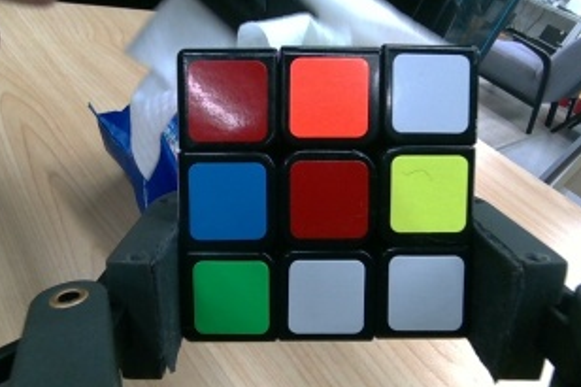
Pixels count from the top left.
**Camera-to-multicoloured puzzle cube range? Roughly is fine.**
around 8 centimetres

**gripper aperture needed for the multicoloured puzzle cube? Roughly is fine.**
around 6 centimetres

